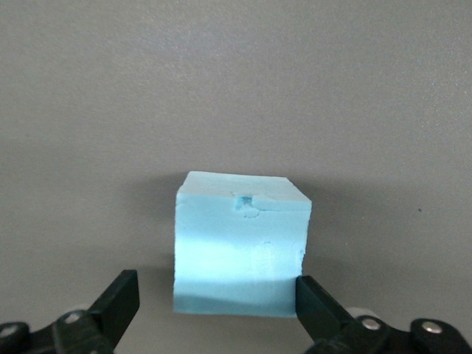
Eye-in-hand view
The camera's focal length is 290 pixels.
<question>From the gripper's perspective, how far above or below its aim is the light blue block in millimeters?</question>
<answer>44 up</answer>
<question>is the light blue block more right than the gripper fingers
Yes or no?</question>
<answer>Yes.</answer>
